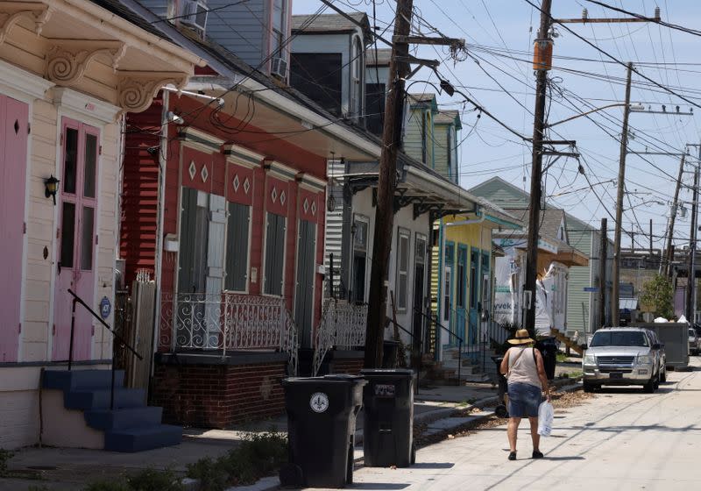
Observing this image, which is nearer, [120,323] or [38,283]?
[38,283]

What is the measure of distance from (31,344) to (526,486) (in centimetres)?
598

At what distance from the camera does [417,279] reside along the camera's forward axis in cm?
3148

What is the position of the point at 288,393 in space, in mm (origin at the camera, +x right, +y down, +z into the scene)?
(-669, 1600, 12609)

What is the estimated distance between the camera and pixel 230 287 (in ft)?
64.2

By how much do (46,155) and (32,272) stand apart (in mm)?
1438

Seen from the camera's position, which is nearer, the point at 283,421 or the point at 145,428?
the point at 145,428

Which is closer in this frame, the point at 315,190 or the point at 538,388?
the point at 538,388

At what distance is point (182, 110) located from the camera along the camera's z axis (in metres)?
17.8

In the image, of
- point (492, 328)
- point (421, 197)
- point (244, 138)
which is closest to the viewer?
point (244, 138)

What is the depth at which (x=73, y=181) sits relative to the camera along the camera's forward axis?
48.4 ft

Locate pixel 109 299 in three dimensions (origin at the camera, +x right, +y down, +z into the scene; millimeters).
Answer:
(-3199, 717, 15477)

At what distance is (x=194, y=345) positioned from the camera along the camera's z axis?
17.6 m

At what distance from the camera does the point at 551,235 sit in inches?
2452

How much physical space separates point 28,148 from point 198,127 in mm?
4648

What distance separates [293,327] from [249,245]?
174cm

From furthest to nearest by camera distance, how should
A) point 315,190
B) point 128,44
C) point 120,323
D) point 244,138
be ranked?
point 315,190
point 244,138
point 120,323
point 128,44

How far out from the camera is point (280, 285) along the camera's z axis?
71.8 ft

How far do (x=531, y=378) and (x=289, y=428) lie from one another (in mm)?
4481

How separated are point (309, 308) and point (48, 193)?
394 inches

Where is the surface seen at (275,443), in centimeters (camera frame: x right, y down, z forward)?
(-87, 228, 1344)

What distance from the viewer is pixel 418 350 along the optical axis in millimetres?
29516

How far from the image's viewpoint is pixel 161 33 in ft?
54.9
